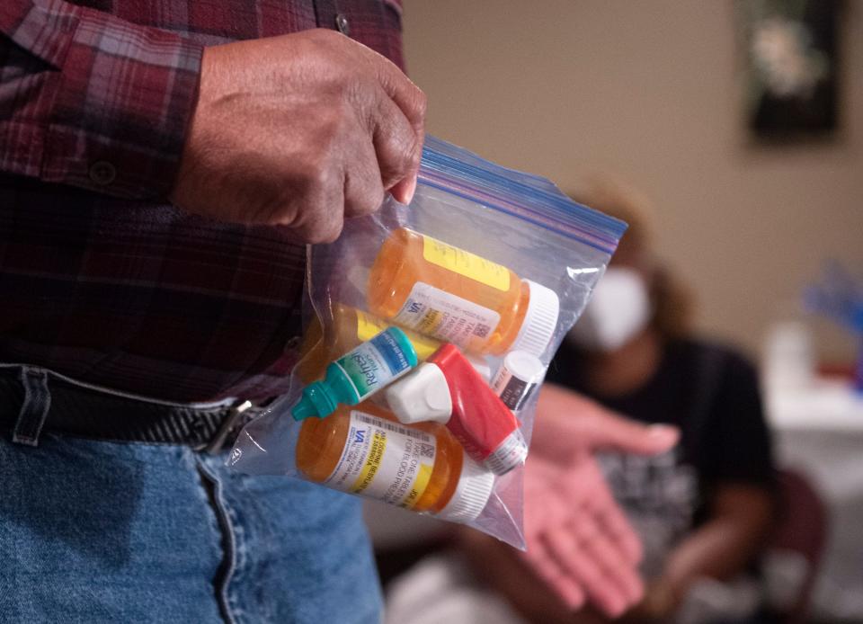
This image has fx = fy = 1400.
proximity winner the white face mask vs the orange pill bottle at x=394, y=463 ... orange pill bottle
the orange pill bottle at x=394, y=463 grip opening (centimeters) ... 3.8
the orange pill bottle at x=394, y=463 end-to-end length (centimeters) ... 9.7
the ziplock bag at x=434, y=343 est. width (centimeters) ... 18.3
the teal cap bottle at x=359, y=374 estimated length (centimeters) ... 6.5
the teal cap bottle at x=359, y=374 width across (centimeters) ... 2.2
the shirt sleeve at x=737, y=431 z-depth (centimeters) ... 184.3
